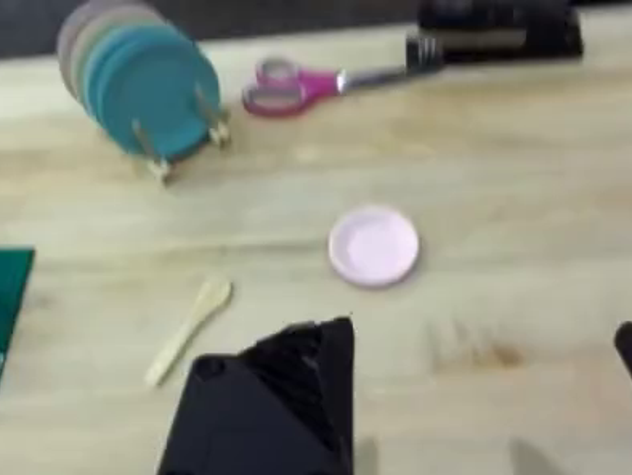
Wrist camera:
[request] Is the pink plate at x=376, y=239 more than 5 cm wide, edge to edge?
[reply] Yep.
